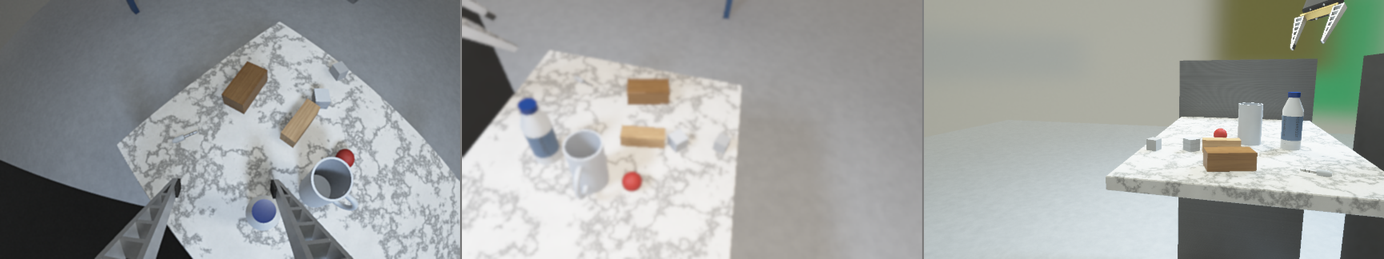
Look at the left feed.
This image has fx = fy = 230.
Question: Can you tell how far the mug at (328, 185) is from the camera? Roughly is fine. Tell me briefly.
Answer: 0.40 metres, roughly.

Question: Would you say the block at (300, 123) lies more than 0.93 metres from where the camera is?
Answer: No.

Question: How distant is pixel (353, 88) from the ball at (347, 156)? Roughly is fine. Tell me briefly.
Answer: Looks like 0.19 metres.

